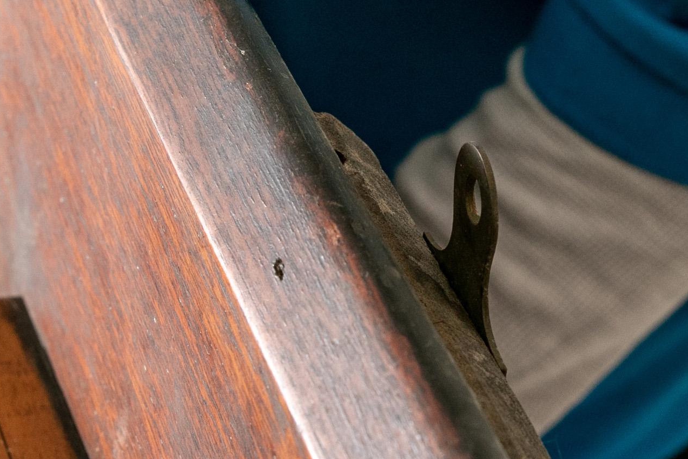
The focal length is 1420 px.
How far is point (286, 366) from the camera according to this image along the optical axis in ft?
1.20

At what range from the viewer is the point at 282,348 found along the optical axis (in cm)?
37

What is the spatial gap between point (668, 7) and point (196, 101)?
0.33 m

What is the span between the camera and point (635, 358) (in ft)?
2.62

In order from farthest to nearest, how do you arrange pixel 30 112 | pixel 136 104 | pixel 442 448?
pixel 30 112, pixel 136 104, pixel 442 448

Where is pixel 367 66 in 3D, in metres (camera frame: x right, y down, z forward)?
(0.01, -0.09, 0.77)

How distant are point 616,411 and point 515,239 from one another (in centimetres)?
15

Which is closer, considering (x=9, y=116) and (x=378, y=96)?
(x=9, y=116)

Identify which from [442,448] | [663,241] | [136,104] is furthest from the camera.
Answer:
[663,241]

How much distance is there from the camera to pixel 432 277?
1.47ft

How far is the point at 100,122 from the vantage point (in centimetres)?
48

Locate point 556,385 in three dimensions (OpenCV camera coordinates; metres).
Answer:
(0.11, 0.08, 0.74)

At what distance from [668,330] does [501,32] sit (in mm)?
193

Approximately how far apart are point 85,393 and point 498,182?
0.91 ft

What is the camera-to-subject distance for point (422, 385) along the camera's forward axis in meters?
0.34

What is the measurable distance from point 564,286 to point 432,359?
0.38 metres

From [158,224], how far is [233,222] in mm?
52

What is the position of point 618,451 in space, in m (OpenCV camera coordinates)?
(0.16, 0.13, 0.82)

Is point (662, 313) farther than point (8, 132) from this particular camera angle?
Yes

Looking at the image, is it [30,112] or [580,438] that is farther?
[580,438]

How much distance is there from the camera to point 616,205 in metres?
0.71

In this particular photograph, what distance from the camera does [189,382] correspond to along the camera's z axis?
43 cm

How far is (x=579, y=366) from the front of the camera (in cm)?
74
